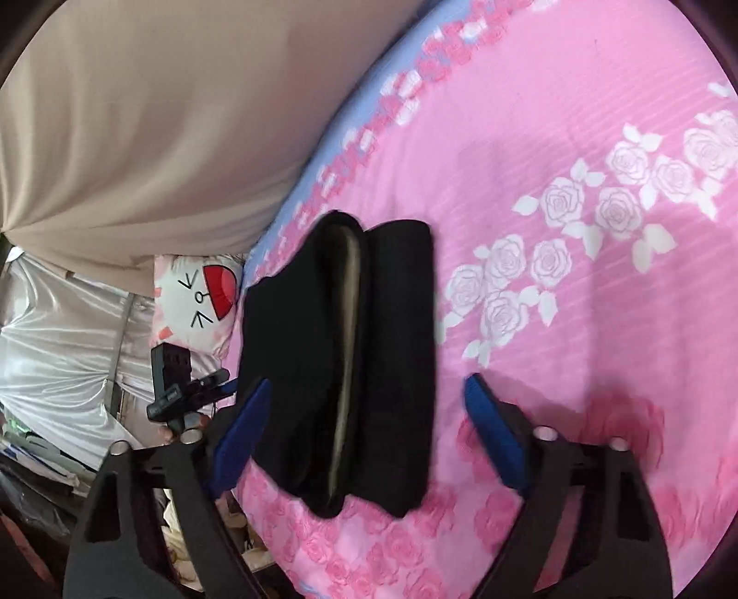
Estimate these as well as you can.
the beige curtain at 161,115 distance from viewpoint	280mm.
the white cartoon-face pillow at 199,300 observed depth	817mm.
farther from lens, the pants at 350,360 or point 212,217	Point 212,217.
